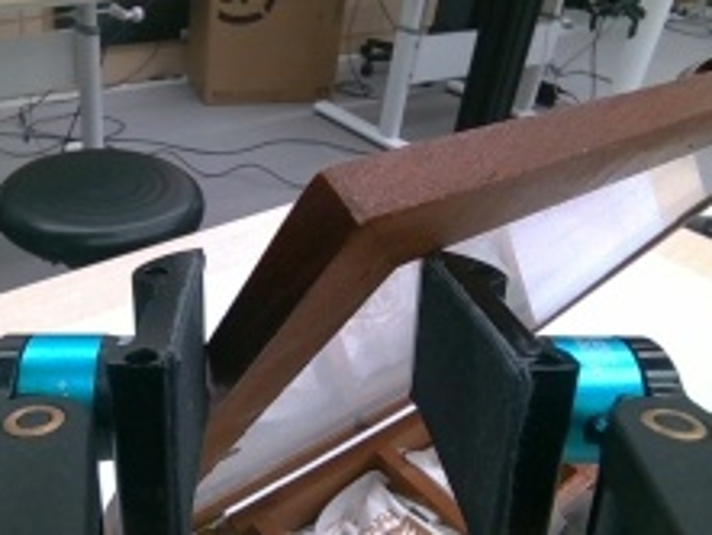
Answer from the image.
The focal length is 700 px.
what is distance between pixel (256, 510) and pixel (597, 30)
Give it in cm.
around 359 centimeters
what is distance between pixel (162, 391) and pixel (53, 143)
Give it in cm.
around 233 centimeters
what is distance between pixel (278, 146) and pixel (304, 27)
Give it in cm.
around 55 centimeters
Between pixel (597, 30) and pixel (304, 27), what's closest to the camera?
pixel (304, 27)
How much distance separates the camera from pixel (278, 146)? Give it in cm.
around 238 centimeters
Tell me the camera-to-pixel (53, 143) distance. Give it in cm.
around 216 centimeters
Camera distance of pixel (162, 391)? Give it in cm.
around 8 centimeters
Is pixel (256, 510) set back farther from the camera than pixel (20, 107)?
no
